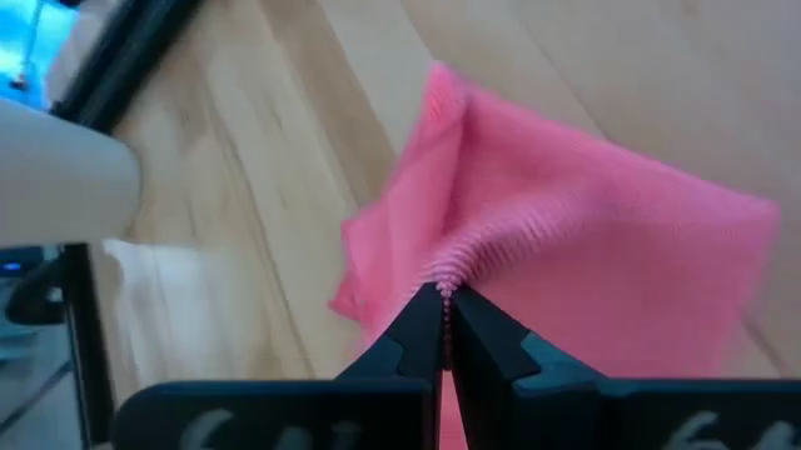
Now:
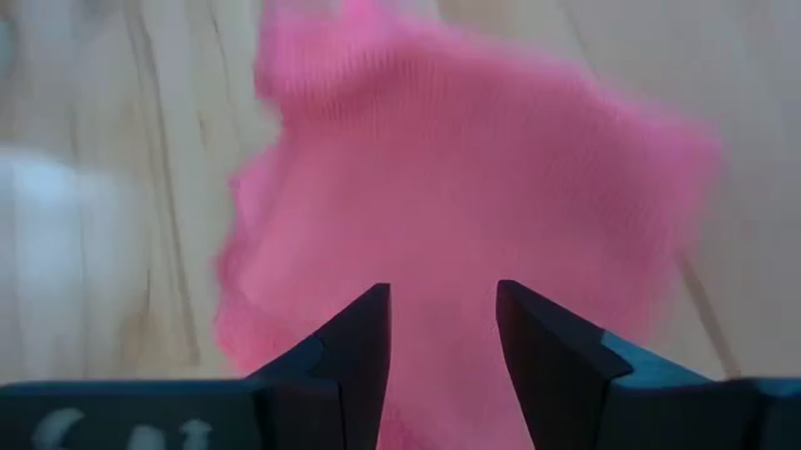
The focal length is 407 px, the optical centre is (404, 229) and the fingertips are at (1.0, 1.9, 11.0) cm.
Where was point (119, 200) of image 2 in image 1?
[234, 271]
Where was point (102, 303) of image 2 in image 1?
[236, 354]
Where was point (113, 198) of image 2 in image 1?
[229, 270]
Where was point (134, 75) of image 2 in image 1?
[228, 174]
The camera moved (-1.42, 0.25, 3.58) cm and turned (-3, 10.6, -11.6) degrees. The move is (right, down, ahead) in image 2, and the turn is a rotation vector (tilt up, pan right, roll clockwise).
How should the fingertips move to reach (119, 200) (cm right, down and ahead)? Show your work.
Same point in image 1: (234, 271)
Lens distortion: small, but there's too little parallax to triangulate reliably
Estimated depth: about 21.7 cm
Right of the camera: about -15.4 cm
Down from the camera: about -1.5 cm
Offset = (right, down, depth) - fingertips = (-15.4, -1.5, 21.7) - (1.0, 1.9, 11.0) = (-16.4, -3.4, 10.7) cm
Between the fingers? no
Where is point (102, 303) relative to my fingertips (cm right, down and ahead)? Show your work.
Same point in image 1: (236, 354)
Lens distortion: small, but there's too little parallax to triangulate reliably
Estimated depth: about 21.3 cm
Right of the camera: about -16.1 cm
Down from the camera: about 3.9 cm
Offset = (right, down, depth) - fingertips = (-16.1, 3.9, 21.3) - (1.0, 1.9, 11.0) = (-17.1, 2.0, 10.3) cm
Between the fingers? no
